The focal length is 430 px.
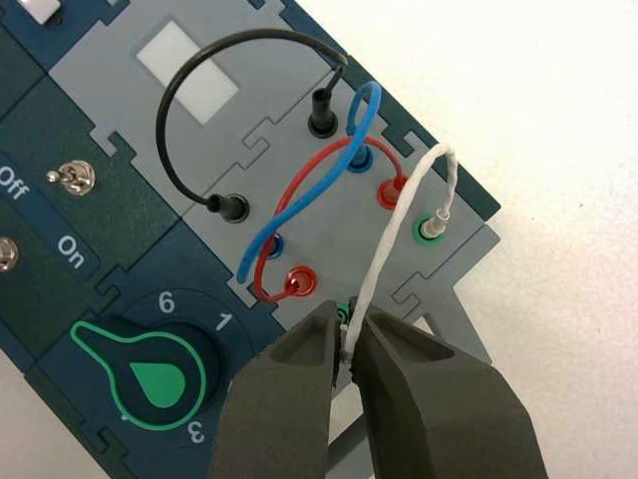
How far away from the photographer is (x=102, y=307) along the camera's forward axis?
0.664ft

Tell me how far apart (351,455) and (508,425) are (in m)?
0.141

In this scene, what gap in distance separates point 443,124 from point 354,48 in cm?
7.8

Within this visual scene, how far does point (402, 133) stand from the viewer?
193 mm

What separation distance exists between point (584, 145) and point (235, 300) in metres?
0.240

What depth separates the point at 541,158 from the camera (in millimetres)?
273

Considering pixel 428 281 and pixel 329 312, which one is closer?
pixel 329 312

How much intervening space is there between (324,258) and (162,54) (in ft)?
0.411

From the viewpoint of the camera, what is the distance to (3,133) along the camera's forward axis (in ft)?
0.681

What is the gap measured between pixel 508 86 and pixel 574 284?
0.135m

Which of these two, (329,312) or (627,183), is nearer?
(329,312)

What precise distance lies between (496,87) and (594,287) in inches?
5.66

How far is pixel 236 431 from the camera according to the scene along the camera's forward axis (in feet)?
0.229

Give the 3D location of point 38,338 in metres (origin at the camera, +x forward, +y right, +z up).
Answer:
(0.205, -0.136, -0.048)

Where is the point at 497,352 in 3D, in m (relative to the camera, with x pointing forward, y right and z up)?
(0.273, 0.116, -0.073)

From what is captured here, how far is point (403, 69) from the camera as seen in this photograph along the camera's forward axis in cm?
27.9

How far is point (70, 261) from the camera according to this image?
0.204m

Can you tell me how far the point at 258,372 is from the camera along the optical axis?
8.2 centimetres

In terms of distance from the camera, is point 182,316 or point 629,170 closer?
point 182,316

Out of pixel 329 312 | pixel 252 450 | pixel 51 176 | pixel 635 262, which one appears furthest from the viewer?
pixel 635 262

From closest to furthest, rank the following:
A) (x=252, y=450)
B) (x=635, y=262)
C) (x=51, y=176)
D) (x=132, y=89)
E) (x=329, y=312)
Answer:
1. (x=252, y=450)
2. (x=329, y=312)
3. (x=51, y=176)
4. (x=132, y=89)
5. (x=635, y=262)

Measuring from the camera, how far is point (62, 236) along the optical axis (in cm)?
20.5

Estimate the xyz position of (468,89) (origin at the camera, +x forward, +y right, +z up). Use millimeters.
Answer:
(276, 98, 99)
